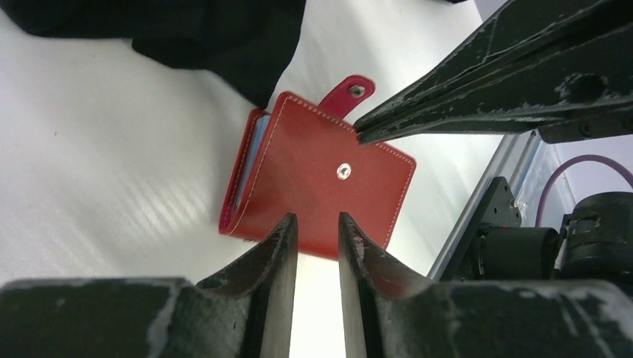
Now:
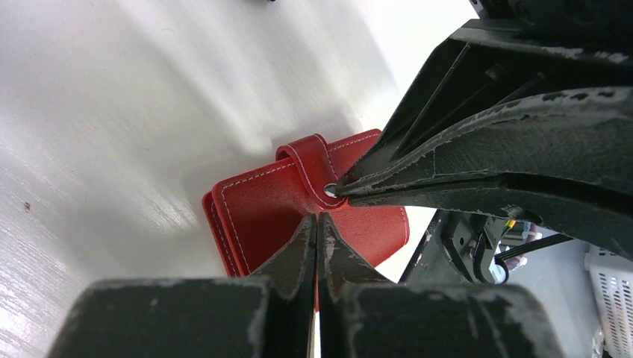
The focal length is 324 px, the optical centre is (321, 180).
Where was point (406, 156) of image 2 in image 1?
moved
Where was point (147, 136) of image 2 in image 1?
[157, 237]
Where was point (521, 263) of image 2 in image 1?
hidden
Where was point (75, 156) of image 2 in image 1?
[97, 258]
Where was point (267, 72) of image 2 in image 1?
hidden
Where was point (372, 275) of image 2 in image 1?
on the gripper
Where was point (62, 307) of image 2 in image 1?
out of view
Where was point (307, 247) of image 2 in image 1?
on the gripper
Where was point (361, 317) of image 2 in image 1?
on the gripper
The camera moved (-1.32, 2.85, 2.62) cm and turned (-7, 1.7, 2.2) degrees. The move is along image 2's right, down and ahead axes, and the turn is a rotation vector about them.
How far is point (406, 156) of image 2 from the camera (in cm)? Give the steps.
Same point in image 1: it moved, so can't triangulate
Estimated depth ≈ 10.6 cm
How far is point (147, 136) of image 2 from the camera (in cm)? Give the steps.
Same point in image 1: (157, 237)
Lens distortion: small
Corrected for the turn = (157, 237) rotated by (7, -1.7, -2.2) degrees = (149, 204)
Parallax in y = 204 − 136 = 68 px
Pixels from centre = 204 − 180 = 24 px
Depth = (focal length × move down − pixels from centre × move ahead) ÷ parallax = (324 × 2.85 − 24 × 2.62) ÷ 68 = (923.4 − 62.88) ÷ 68 = 860.52 ÷ 68 = 12.7 cm
